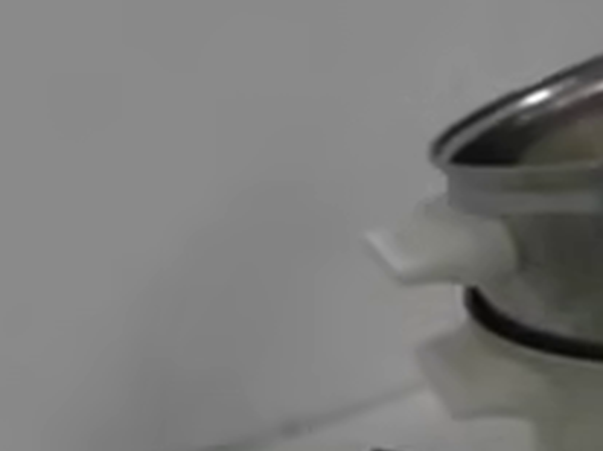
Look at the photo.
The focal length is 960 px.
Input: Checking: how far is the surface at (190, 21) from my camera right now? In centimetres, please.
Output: Roughly 68.5 cm.
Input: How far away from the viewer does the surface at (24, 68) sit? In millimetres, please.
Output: Roughly 669 mm.
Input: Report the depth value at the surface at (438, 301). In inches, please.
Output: Roughly 29.5 in.
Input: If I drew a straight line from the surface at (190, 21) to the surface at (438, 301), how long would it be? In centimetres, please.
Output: Roughly 27.9 cm.
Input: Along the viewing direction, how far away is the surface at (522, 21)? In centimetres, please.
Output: Roughly 72.7 cm.
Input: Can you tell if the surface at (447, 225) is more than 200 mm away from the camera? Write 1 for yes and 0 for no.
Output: 1
